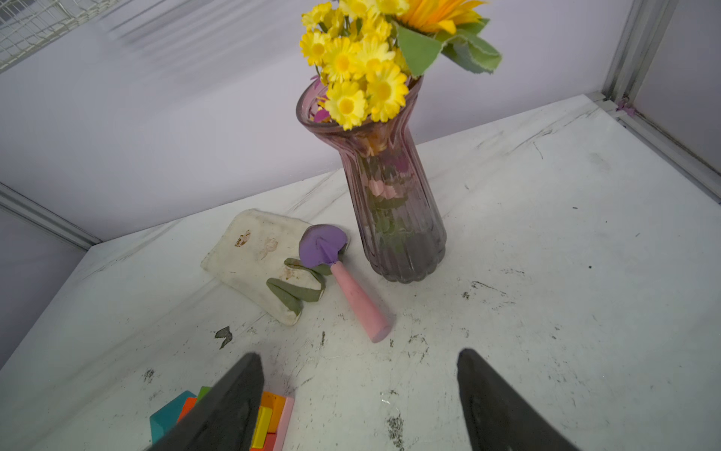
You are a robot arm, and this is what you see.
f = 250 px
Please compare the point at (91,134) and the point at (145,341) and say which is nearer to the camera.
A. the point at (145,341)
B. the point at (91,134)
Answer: A
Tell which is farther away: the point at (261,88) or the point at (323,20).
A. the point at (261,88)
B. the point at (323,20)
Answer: A
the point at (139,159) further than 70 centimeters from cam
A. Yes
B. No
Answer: B
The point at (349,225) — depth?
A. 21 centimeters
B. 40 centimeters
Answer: B
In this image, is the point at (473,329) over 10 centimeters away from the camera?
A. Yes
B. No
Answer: A
